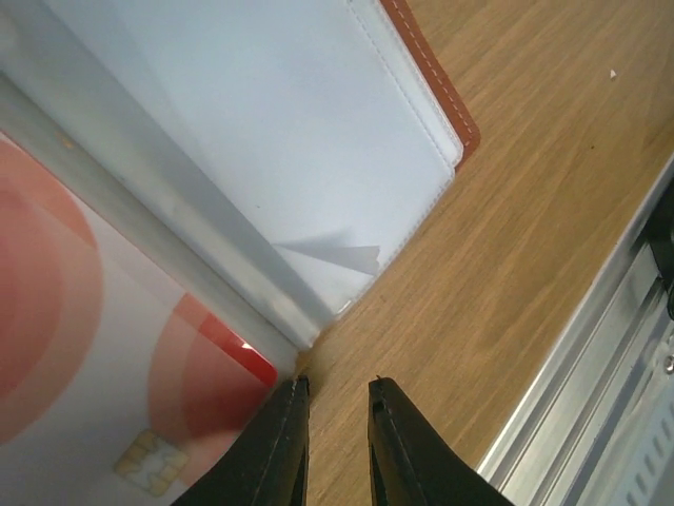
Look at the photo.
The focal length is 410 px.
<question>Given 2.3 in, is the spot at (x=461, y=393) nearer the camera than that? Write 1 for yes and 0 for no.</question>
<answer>0</answer>
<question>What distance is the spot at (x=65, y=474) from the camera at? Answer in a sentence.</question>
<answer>Measured from the camera, the spot at (x=65, y=474) is 2.7 in away.</answer>
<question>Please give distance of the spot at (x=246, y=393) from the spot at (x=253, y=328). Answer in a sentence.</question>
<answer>The distance of the spot at (x=246, y=393) from the spot at (x=253, y=328) is about 0.5 in.</answer>
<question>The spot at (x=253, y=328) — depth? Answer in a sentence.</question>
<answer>The camera is separated from the spot at (x=253, y=328) by 3.5 in.</answer>
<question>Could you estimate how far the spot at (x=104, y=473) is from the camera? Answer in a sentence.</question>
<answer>The distance between the lens and the spot at (x=104, y=473) is 2.9 in.</answer>
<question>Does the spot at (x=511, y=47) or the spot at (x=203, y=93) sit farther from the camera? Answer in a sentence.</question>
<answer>Of the spot at (x=511, y=47) and the spot at (x=203, y=93), the more distant from the viewpoint is the spot at (x=511, y=47).</answer>
